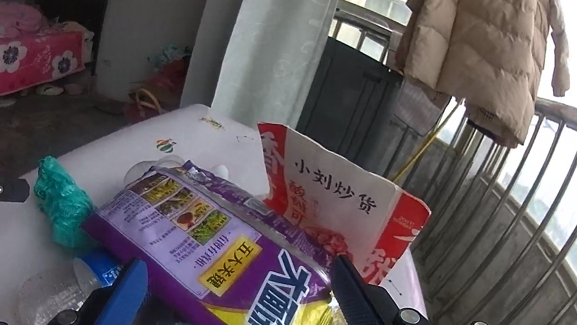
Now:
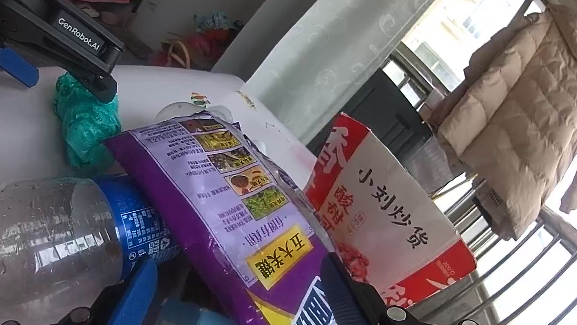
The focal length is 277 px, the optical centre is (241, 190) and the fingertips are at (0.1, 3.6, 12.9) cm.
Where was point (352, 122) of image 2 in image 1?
[272, 126]
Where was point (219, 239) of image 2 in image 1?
[171, 270]
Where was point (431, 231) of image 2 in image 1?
[374, 194]
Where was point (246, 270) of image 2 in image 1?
[198, 286]
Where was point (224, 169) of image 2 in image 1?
[171, 213]
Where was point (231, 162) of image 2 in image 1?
[176, 205]
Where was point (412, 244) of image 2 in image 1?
[365, 210]
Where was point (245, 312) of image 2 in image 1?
[202, 318]
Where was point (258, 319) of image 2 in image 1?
[213, 321]
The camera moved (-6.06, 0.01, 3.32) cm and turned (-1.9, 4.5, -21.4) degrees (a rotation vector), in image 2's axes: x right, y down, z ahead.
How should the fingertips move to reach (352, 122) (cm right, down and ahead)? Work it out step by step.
In image 1: (272, 126)
Lens distortion: too large to triangulate
Depth ≈ 20.4 cm
Right of the camera ≈ 8.8 cm
Down from the camera ≈ -5.4 cm
Offset = (right, down, depth) - fingertips = (8.8, -5.4, 20.4) - (0.1, 3.6, 12.9) = (8.7, -9.0, 7.5) cm
Is that point where the fingertips would close? no
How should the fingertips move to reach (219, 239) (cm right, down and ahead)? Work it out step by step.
In image 1: (171, 270)
Lens distortion: small
With the camera's turn undone = (171, 270) rotated by (1.9, -4.5, 21.4) degrees = (125, 227)
Disparity in x = 125 - 219 = -94 px
Pixels from centre = 125 - 241 = -116 px
Depth = (focal length × move right - pixels from centre × move ahead) / disparity = (277 × (-6.06) - (-116) × 3.32) / (-94) = (-1678.62 - (-385.12)) / (-94) = -1293.5 / (-94) = 13.8 cm
Right of the camera = (x - centre x) × depth / focal length = (219 - 241) × 13.8 / 277 = -1.1 cm
Down from the camera = (y - centre y) × depth / focal length = (239 - 190) × 13.8 / 277 = 2.4 cm
Offset = (right, down, depth) - fingertips = (-1.1, 2.4, 13.8) - (0.1, 3.6, 12.9) = (-1.2, -1.2, 0.9) cm
Is that point where the fingertips would close? maybe
